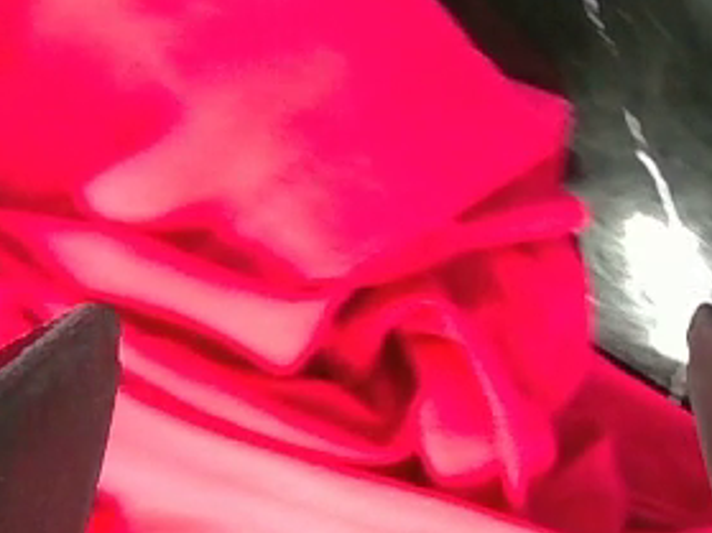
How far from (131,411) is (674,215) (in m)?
0.130

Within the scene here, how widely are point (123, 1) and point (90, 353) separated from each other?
0.094 meters

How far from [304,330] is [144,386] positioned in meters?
0.037

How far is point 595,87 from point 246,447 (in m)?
0.110

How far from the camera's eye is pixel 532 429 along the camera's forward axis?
0.211 meters

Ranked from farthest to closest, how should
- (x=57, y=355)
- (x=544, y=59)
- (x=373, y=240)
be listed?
(x=544, y=59)
(x=373, y=240)
(x=57, y=355)

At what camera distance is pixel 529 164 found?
0.210 metres

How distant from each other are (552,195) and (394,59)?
0.170 feet

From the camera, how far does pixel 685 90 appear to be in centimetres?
22.0

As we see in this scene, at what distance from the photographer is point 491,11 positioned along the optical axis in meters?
0.223

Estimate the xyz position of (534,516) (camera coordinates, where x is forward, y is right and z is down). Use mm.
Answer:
(216, 38, 53)

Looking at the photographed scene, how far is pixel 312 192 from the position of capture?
202mm

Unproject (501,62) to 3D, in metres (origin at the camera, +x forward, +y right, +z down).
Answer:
(0.227, 0.034, -0.047)

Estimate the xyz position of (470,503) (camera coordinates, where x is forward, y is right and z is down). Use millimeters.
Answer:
(206, 24, 48)

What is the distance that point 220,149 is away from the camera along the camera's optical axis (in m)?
0.205

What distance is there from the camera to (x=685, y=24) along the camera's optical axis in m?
0.214

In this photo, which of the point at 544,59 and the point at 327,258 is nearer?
the point at 327,258

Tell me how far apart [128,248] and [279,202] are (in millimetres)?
38

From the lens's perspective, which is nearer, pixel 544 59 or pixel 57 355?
pixel 57 355

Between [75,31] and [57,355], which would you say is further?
[75,31]

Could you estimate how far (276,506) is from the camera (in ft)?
0.725

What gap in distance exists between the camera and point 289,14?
199 millimetres

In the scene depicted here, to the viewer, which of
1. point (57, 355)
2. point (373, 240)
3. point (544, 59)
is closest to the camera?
point (57, 355)
